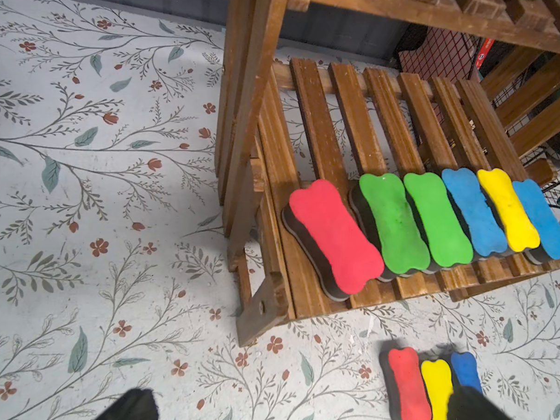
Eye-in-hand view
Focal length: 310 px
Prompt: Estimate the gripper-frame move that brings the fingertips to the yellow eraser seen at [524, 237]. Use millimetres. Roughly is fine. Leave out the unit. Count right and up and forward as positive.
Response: (182, -32, 156)

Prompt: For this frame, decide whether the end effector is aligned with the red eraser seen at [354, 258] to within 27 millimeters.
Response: Nope.

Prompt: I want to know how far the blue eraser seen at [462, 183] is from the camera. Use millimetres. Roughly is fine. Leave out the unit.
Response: 249

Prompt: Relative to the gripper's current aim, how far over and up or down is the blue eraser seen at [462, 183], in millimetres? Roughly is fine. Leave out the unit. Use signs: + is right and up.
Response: (133, 4)

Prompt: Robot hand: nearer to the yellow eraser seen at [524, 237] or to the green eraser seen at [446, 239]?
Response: green eraser

